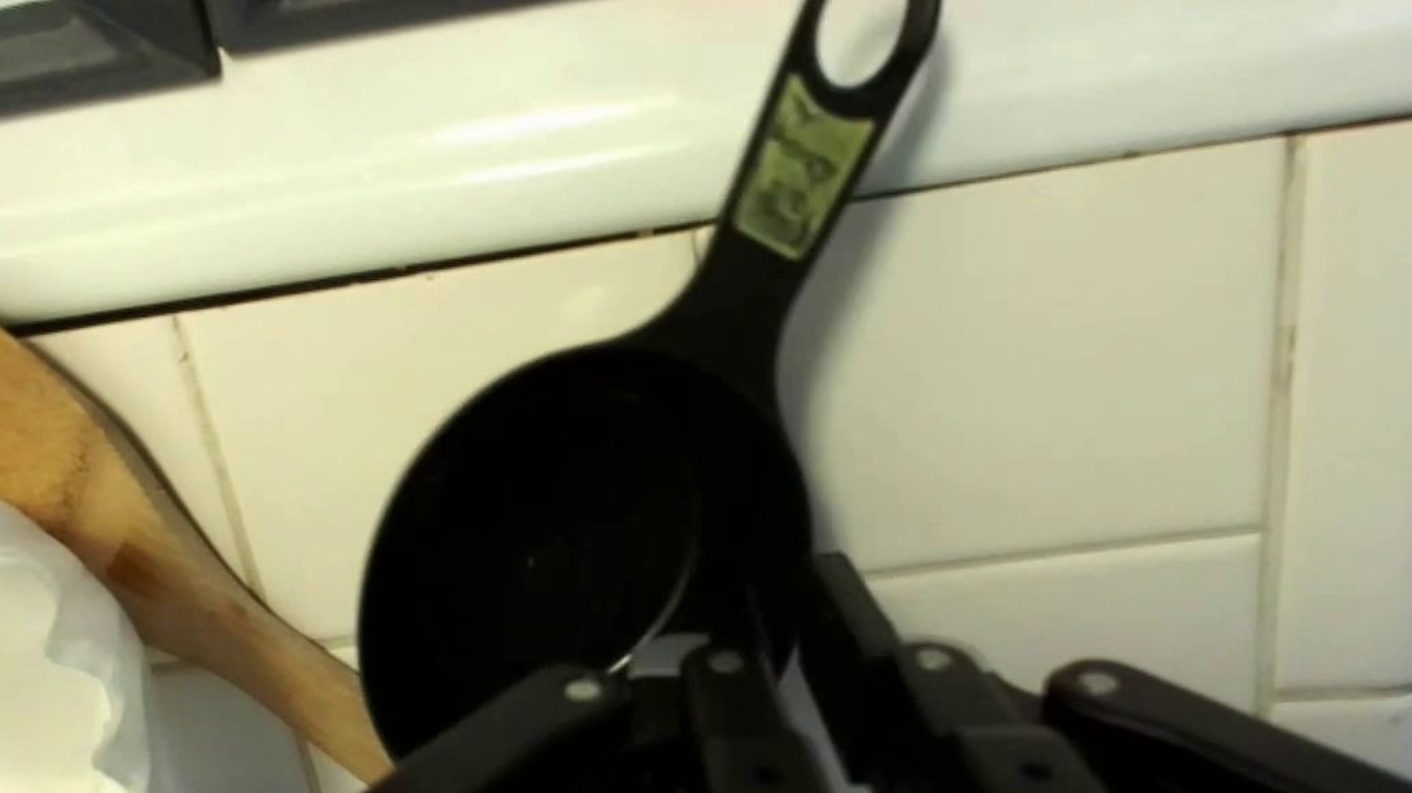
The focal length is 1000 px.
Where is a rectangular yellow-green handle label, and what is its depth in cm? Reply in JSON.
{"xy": [813, 148], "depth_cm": 18.2}
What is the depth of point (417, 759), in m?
0.108
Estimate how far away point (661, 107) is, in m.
0.198
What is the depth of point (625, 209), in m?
0.204
